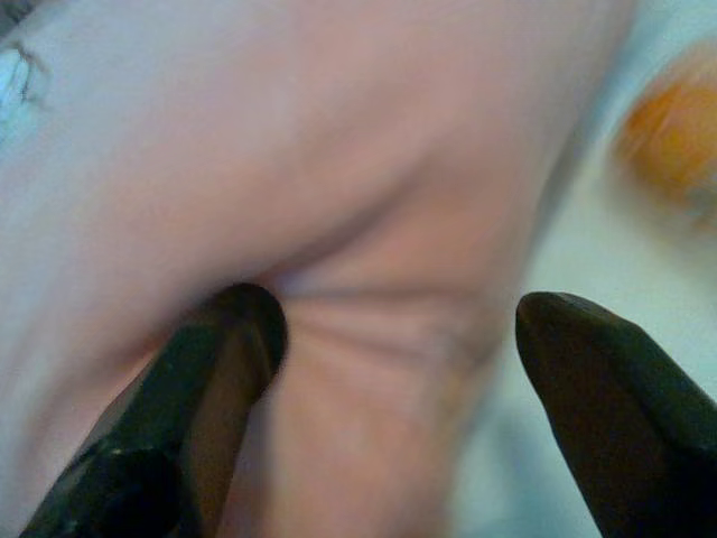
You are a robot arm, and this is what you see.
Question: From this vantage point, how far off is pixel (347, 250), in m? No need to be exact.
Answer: about 0.10 metres

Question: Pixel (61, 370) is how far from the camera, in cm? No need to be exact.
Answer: about 9 centimetres

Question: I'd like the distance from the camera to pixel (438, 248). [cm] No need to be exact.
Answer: about 11 centimetres

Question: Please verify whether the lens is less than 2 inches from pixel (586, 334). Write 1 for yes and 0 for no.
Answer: 0

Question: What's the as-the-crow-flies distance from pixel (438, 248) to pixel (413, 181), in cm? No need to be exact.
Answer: about 2 centimetres

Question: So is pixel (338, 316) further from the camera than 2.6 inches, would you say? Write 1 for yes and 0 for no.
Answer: 1

